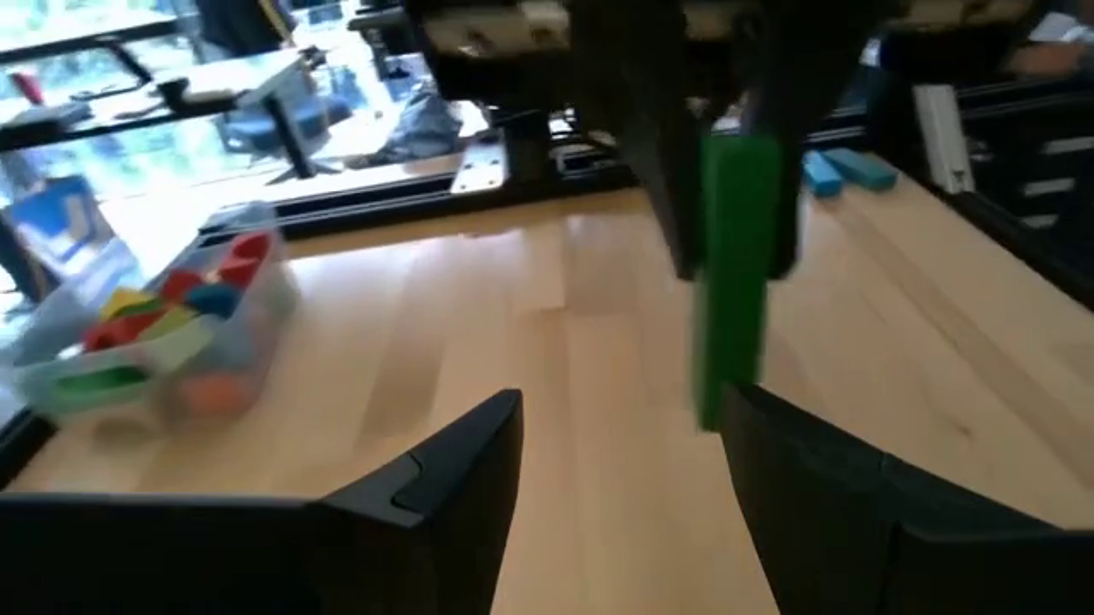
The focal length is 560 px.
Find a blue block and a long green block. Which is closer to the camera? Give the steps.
Blue block: pixel (867, 171), depth ≈ 50.1 cm
Long green block: pixel (739, 156), depth ≈ 11.6 cm
Depths: 11.6 < 50.1
Closer: long green block
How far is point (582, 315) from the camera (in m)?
0.42
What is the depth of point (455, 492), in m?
0.06
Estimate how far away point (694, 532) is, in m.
0.27
